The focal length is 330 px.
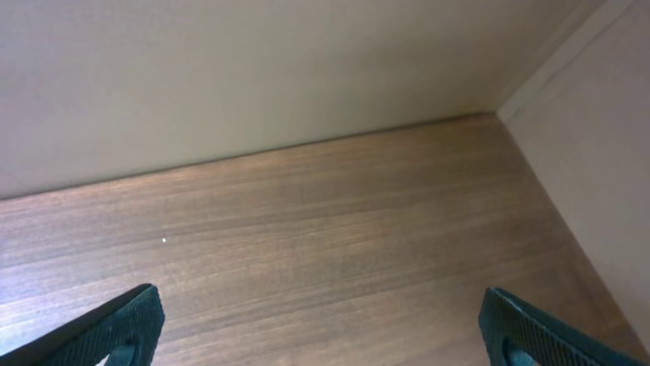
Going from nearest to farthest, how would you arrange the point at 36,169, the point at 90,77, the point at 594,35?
the point at 90,77 < the point at 36,169 < the point at 594,35

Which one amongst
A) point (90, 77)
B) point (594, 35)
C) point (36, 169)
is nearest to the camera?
point (90, 77)

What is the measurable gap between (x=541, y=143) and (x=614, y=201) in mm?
138

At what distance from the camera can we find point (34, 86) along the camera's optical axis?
30.8 cm

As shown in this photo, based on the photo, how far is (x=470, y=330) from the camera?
445 mm

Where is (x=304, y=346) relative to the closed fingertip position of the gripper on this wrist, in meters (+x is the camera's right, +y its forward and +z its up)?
(-0.022, 0.314, -0.170)

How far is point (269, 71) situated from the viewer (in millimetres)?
379

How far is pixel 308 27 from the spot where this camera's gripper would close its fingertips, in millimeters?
314

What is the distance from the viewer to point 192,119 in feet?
1.359

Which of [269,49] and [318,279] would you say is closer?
[269,49]

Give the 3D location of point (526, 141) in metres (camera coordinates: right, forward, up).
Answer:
(0.370, 0.591, 0.072)

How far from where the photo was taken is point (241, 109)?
0.424 m

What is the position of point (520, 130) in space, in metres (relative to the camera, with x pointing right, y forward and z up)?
(0.363, 0.598, 0.093)

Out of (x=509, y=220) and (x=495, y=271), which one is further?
(x=509, y=220)

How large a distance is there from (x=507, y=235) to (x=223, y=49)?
48.9 centimetres

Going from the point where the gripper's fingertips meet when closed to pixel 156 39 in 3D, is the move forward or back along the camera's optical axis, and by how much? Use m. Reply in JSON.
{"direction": "forward", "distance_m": 0.206}

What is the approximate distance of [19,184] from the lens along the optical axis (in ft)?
1.402

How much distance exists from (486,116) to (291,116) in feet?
1.304

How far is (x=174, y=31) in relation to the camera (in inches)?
11.75

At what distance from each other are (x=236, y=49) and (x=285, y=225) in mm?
246

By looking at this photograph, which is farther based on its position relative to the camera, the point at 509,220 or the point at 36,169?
the point at 509,220

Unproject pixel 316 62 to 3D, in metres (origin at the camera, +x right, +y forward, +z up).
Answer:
(-0.007, 0.388, 0.140)

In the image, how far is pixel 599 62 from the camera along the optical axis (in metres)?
0.450

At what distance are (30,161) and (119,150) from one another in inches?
3.77

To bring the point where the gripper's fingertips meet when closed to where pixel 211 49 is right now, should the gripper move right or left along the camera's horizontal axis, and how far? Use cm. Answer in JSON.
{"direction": "left", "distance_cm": 11.0}

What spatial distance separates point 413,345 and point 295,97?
0.359m

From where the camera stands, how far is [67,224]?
43.6 cm
